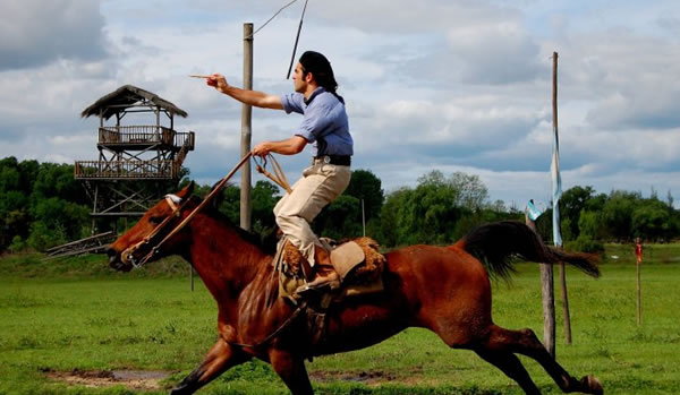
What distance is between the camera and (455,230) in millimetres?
75312

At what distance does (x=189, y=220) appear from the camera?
8117mm

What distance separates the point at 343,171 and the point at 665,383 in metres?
6.08

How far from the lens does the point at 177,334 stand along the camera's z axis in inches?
742

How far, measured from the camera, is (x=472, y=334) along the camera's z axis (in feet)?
25.8

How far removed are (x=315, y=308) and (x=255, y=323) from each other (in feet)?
1.89

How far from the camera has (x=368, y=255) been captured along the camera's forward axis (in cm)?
782

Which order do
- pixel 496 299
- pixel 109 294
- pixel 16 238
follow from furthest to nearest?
1. pixel 16 238
2. pixel 109 294
3. pixel 496 299

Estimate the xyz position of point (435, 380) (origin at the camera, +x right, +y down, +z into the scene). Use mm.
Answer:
(1366, 2618, 11961)

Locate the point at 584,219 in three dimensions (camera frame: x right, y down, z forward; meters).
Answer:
(22.35, 1.97, 76.75)

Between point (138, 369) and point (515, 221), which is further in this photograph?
point (138, 369)

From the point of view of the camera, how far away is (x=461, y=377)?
12297 millimetres

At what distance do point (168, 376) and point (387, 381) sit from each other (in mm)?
3409

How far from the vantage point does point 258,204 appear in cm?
6519

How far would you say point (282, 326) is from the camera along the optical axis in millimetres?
7719

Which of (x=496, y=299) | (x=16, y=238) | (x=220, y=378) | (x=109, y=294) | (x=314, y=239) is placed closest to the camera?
(x=314, y=239)

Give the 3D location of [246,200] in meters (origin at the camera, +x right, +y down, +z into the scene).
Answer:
(-1.39, 0.05, 12.46)

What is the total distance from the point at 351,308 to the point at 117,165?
39827 mm

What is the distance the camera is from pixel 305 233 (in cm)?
777

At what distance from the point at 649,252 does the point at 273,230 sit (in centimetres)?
5470

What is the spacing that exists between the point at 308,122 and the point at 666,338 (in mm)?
12452

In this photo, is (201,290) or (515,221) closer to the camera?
(515,221)

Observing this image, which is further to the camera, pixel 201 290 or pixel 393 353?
pixel 201 290
